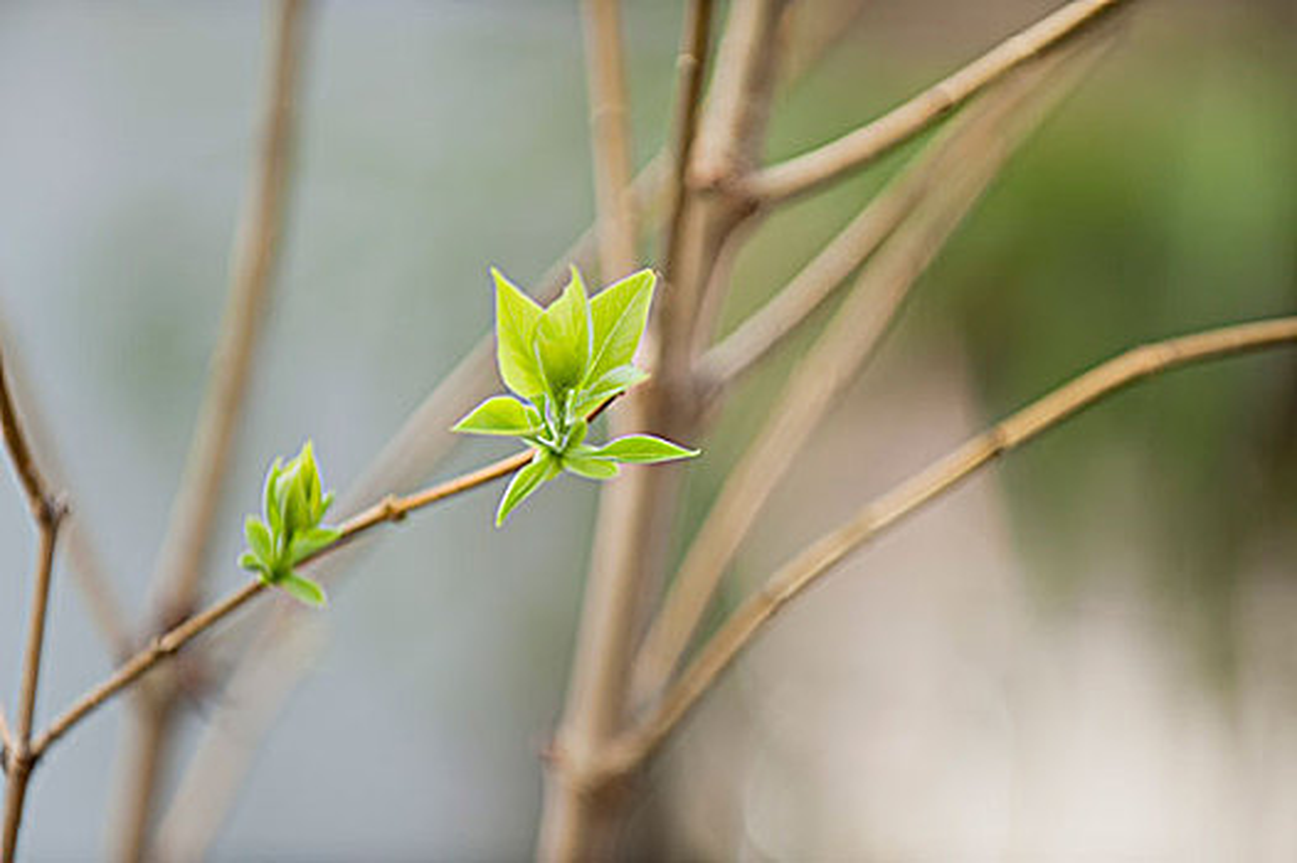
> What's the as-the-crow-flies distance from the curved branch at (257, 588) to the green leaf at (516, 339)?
My estimate is 5.6 cm.
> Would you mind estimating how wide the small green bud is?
Somewhere near 1.4 cm.
